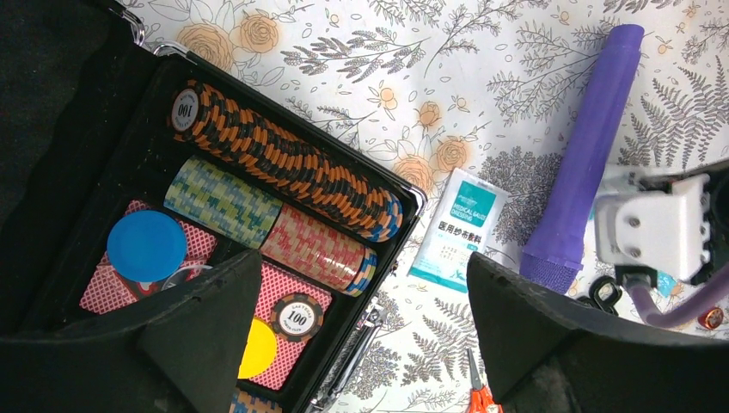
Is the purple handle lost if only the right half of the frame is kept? no
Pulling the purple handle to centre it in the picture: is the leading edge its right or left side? left
